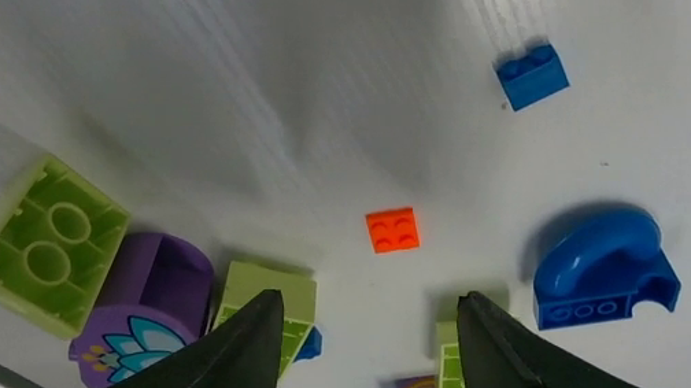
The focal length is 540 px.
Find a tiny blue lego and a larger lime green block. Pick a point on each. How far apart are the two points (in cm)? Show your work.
Tiny blue lego: at (531, 77), depth ≈ 13.9 cm
Larger lime green block: at (41, 251), depth ≈ 14.7 cm
Offset in the image plane ≈ 14.0 cm
Depth offset = 14.7 − 13.9 = 0.8 cm
Straight-line distance = √(offset in the image plane² + depth offset²) = √(14.0² + 0.8²) = 14.0 cm
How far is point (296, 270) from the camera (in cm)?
19.7
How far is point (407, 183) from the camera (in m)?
0.17
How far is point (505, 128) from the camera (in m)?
0.16
